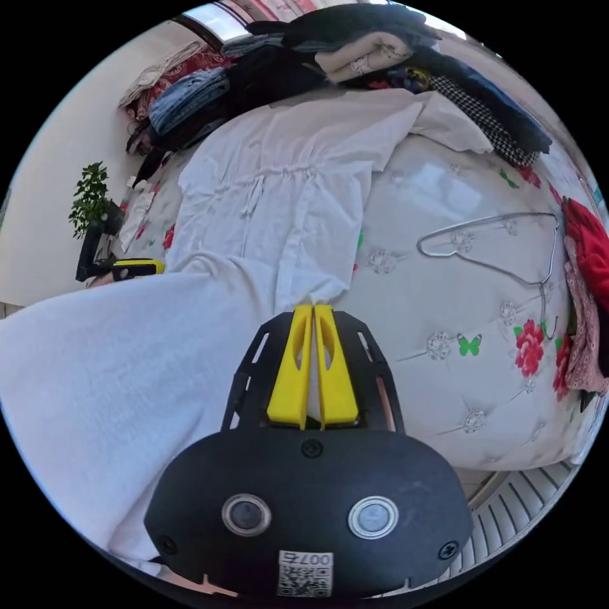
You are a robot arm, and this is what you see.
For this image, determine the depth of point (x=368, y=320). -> 230 mm
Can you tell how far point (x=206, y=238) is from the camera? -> 363 mm
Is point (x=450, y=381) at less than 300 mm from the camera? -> yes
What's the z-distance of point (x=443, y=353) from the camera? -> 193 mm
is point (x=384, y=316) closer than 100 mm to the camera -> no
